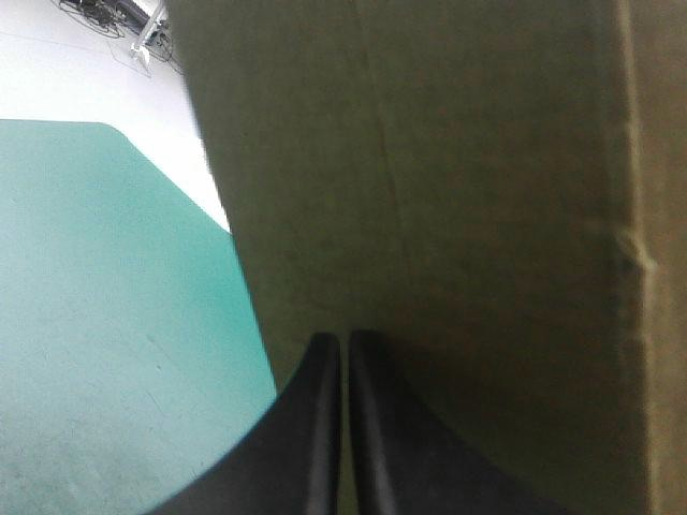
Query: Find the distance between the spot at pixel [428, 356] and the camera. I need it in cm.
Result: About 11.1 cm
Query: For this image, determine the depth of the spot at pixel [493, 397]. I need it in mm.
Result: About 104 mm
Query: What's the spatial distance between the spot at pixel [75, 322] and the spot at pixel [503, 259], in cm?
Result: About 48.8 cm
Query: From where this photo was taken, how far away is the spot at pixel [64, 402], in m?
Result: About 0.421 m
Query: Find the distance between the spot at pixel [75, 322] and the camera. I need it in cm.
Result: About 49.1 cm
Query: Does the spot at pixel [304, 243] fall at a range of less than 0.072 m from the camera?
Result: Nope
